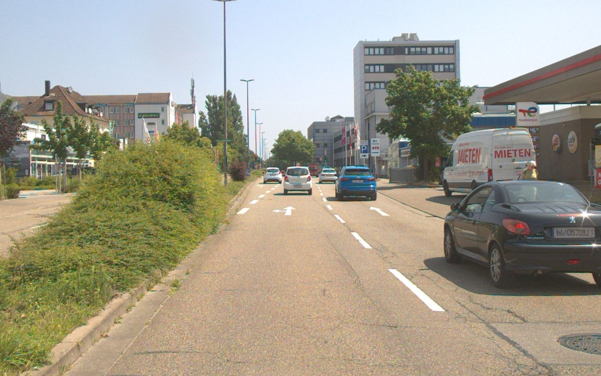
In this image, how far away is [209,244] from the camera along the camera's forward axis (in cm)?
1353

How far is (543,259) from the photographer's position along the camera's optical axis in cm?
784

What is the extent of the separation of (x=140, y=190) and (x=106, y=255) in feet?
11.7

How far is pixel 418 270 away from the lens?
1034 centimetres

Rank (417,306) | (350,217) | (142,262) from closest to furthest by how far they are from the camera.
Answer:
1. (417,306)
2. (142,262)
3. (350,217)

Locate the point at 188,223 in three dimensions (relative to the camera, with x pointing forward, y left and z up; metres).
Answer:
(11.26, 1.87, -0.56)

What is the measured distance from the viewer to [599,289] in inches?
341

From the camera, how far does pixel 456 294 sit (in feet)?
27.4

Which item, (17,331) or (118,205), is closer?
(17,331)

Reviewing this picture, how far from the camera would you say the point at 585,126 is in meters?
40.7

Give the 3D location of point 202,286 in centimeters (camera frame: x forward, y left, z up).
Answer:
(871, 126, -121)

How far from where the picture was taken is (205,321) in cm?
684

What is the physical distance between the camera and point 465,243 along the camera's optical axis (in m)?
10.7

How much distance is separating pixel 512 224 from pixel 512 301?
0.94 m

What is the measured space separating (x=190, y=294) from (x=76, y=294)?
5.49 feet

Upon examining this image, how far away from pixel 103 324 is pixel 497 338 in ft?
11.8

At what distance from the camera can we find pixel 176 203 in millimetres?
11873

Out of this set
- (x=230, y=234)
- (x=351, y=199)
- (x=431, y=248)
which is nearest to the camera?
(x=431, y=248)

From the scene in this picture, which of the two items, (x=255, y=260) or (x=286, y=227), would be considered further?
(x=286, y=227)

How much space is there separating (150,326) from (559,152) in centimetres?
4170

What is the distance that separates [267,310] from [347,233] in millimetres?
8743

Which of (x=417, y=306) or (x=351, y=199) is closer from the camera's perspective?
(x=417, y=306)

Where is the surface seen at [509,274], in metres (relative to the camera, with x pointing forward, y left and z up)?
(8.62, -2.65, -1.04)
